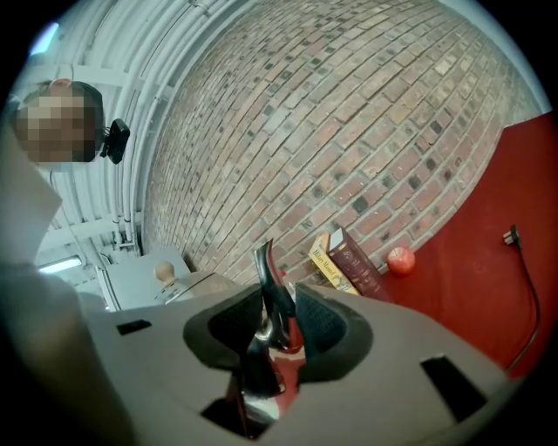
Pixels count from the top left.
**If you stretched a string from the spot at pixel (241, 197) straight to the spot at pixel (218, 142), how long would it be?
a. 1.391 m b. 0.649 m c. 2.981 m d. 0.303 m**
d

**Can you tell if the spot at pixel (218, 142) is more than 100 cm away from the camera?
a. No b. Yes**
a

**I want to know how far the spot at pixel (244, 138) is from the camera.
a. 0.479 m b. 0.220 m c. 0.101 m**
a

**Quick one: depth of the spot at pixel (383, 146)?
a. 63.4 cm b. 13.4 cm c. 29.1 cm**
c

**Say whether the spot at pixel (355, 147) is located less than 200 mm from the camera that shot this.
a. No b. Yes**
a

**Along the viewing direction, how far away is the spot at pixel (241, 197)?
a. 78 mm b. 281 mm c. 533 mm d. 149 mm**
c

